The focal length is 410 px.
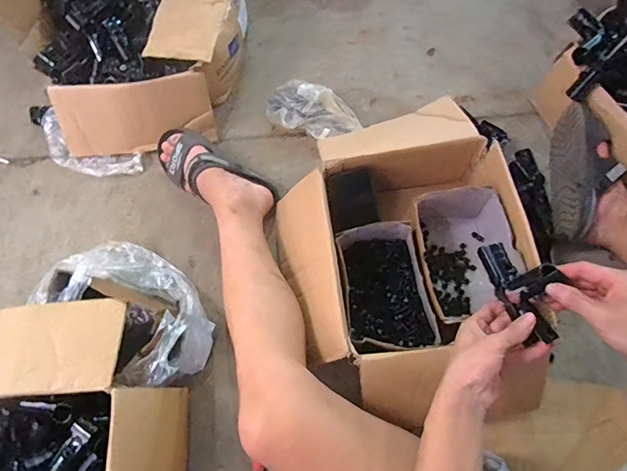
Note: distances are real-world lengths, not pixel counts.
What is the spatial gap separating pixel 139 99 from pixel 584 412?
0.936 metres

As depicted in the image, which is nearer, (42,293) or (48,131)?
(42,293)

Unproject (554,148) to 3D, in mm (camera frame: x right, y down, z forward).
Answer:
(452, -164, 771)

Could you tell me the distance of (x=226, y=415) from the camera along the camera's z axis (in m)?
0.675

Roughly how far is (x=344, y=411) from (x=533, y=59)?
2.783ft

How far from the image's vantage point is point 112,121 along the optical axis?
806 mm

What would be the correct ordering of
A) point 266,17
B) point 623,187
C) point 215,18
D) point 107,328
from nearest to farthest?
1. point 107,328
2. point 623,187
3. point 215,18
4. point 266,17

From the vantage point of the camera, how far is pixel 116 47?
0.834 metres

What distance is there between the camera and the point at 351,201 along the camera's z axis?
80.3cm

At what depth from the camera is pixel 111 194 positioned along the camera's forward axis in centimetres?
82.4

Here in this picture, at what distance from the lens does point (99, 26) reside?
32.84 inches

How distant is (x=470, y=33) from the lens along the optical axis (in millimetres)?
941

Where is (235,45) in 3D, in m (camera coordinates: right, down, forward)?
(-0.160, -0.391, 0.846)

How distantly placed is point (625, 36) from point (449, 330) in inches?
22.35

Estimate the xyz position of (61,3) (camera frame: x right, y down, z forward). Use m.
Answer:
(-0.505, -0.466, 0.824)

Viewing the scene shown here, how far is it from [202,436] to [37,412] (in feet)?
0.766

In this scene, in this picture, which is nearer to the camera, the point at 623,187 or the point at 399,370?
the point at 399,370

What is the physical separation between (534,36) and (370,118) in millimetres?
441

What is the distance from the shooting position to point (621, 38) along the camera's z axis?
26.80 inches

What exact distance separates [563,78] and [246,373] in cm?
74.7

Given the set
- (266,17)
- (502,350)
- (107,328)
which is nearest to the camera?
(502,350)

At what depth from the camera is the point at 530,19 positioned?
954 mm
